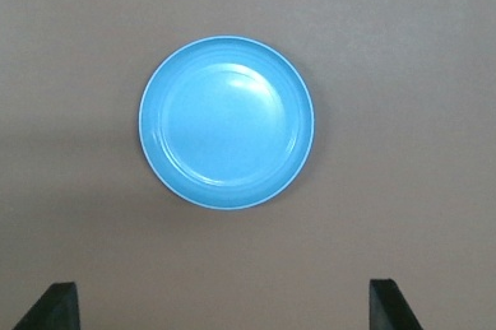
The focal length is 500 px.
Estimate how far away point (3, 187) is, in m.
0.586
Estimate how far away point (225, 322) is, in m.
0.597
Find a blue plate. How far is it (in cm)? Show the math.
Location: (225, 112)
Edges: (139, 122), (313, 122)
Span in the image = 313 − 139 = 174 px
True span ≈ 19.6 cm
Distance from the camera = focal length × true span ÷ span in the image = 500 × 19.6 ÷ 174 = 56.3 cm
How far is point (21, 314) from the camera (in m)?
0.597
